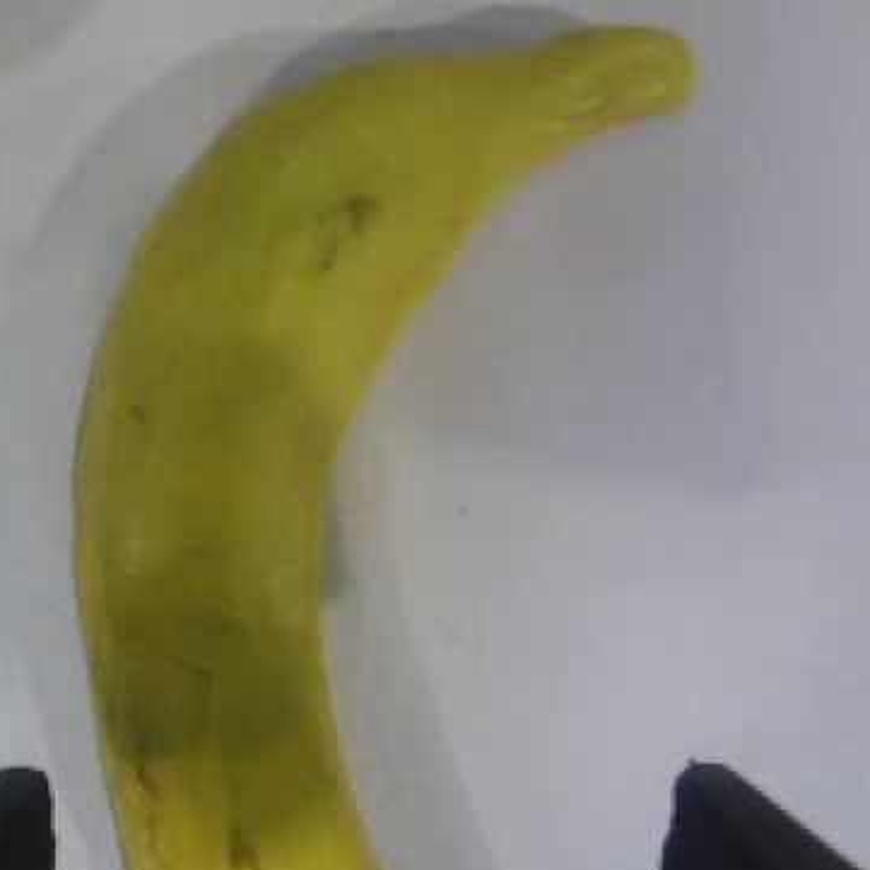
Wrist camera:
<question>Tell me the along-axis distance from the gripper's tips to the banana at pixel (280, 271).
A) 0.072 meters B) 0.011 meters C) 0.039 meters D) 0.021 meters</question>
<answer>C</answer>
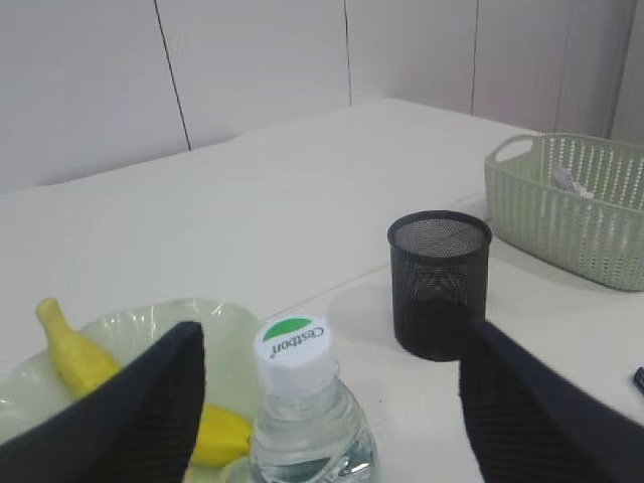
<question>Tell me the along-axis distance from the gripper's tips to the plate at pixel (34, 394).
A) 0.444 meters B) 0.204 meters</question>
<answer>B</answer>
